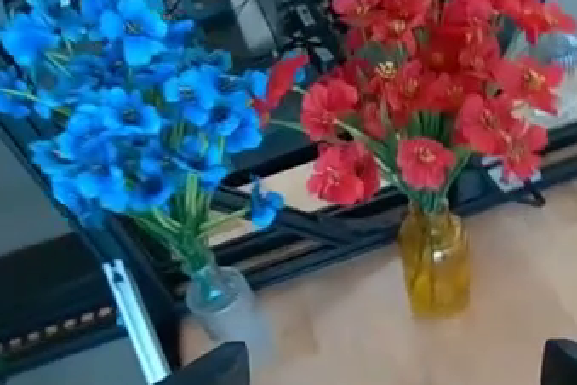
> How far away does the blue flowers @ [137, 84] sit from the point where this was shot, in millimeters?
about 319 mm
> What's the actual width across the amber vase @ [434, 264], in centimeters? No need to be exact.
about 6 cm
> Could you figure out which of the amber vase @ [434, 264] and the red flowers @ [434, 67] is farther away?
the amber vase
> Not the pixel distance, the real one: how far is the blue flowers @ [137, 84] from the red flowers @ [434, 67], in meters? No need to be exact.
about 0.18 m
